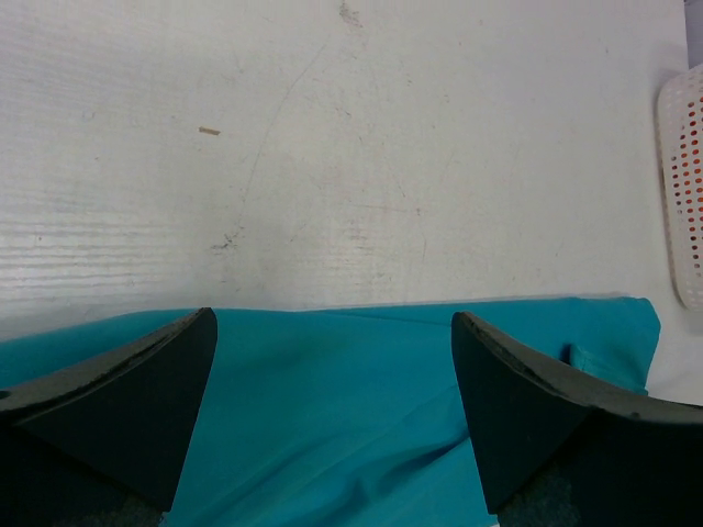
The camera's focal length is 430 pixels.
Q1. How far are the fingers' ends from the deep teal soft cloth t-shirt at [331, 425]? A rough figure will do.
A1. 0.10 metres

